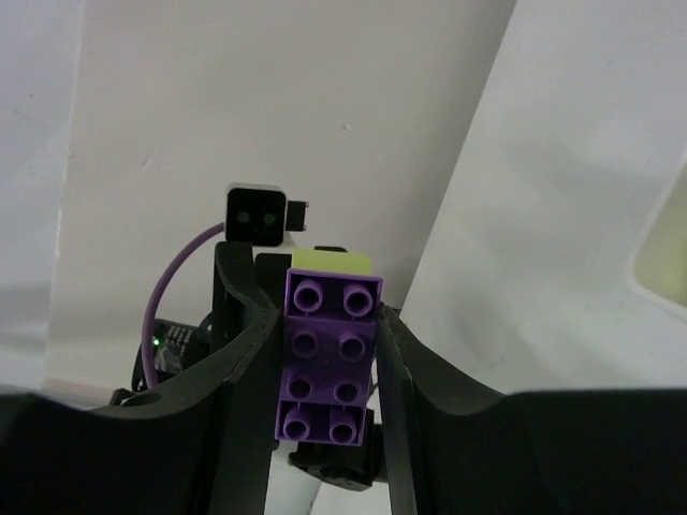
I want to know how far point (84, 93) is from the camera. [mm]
611 mm
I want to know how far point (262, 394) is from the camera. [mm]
104 mm
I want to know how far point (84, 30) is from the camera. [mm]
584 mm
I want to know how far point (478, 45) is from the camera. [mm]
635 mm
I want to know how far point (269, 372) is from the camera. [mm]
114 mm
